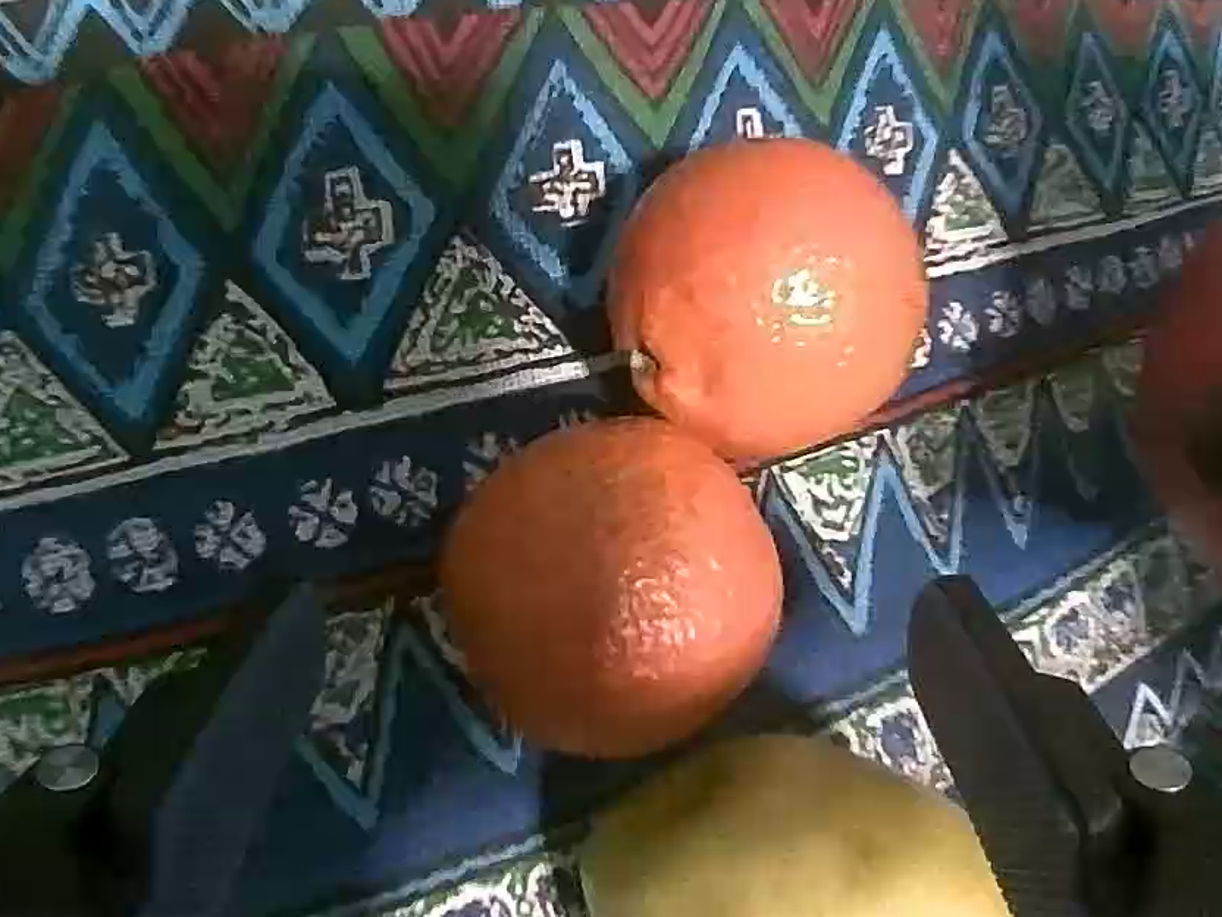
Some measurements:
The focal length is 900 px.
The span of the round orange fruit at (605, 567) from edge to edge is 42 mm.
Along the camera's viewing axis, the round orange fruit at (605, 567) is 105 mm out.
